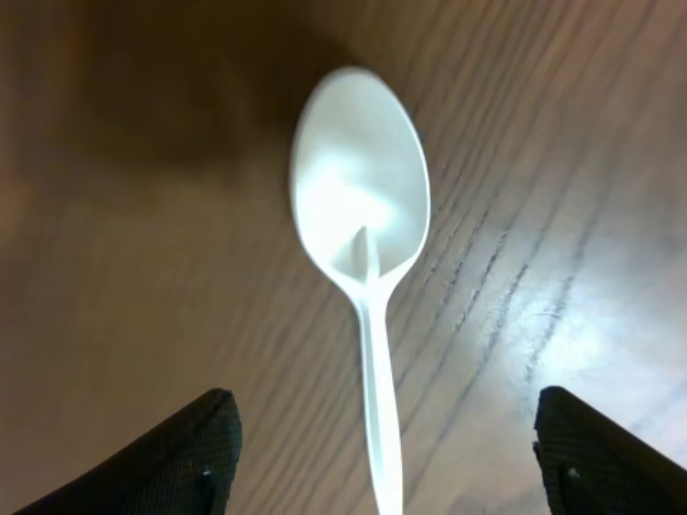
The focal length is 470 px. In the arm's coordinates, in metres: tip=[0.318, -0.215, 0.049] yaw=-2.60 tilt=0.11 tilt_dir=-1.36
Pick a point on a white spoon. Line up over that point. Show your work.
White spoon: at (359, 172)
Spot straight below the gripper: (373, 308)
Gap right in the picture ≈ -0.004 m
Gap up in the picture ≈ 0.044 m
Picture right, in the arm's axes = (cos(yaw), sin(yaw)) = (cos(-2.60), sin(-2.60)) = (-0.857, -0.516)
Picture up, in the arm's axes = (-sin(yaw), cos(yaw)) = (0.516, -0.857)
Move = gap right · picture right + gap up · picture up = -0.004 · (-0.857, -0.516) + 0.044 · (0.516, -0.857) = (0.026, -0.036) m
New position = tip + move = (0.318, -0.215) + (0.026, -0.036) = (0.344, -0.251) m
Distance to move = √(0.026² + (-0.036)²) = 0.044 m
Lined up to begin with (within 0.02 m)? 0.044 ≥ 0.02, so no
